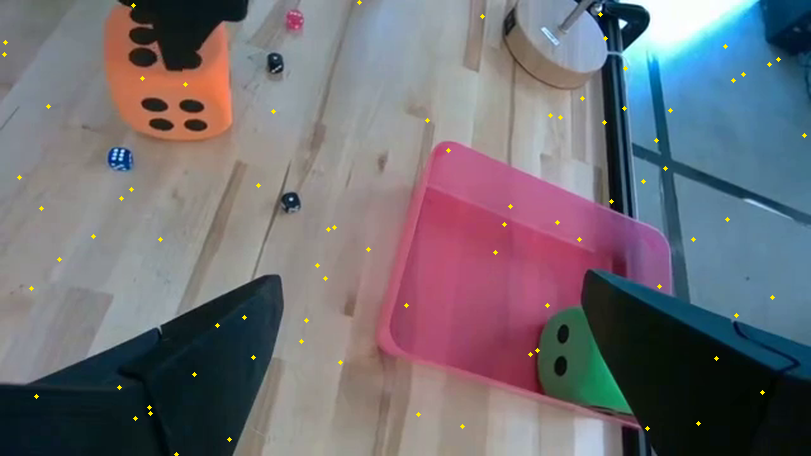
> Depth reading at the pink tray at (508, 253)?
421 millimetres.
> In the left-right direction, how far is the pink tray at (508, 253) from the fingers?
Just about 94 millimetres to the right.
